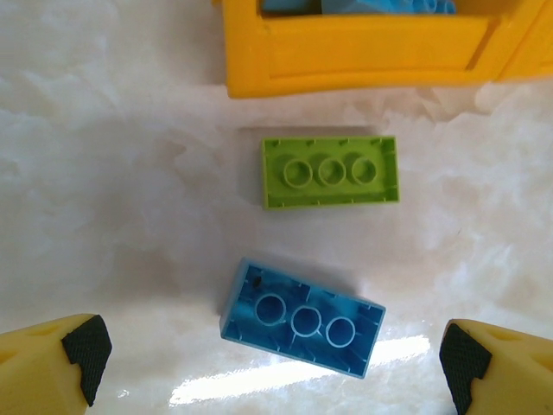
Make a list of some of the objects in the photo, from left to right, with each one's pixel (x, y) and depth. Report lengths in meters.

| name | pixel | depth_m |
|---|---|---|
| blue toy brick | [267, 309] | 0.142 |
| green toy brick | [299, 172] | 0.154 |
| orange plastic bin | [490, 40] | 0.133 |

